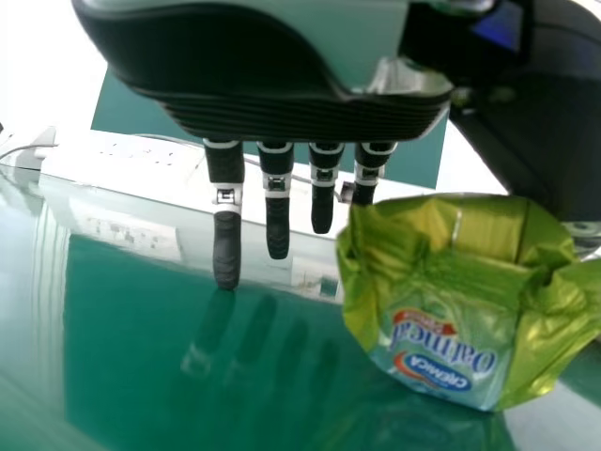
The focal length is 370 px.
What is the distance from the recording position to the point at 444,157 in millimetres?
462

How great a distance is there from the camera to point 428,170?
1.518ft

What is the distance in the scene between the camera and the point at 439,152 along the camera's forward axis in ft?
1.516
